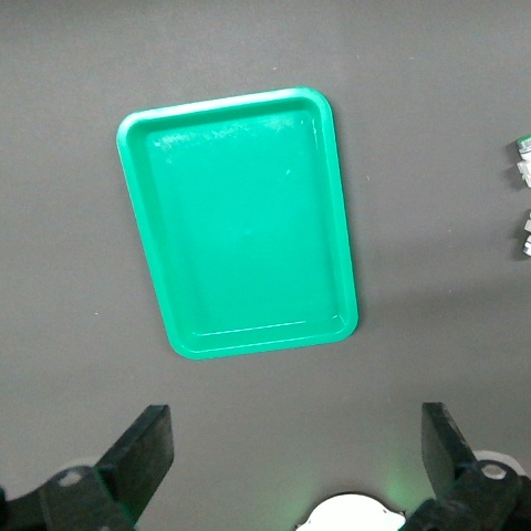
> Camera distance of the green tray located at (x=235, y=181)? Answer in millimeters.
approximately 558 millimeters
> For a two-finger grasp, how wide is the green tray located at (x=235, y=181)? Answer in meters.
approximately 0.262 meters
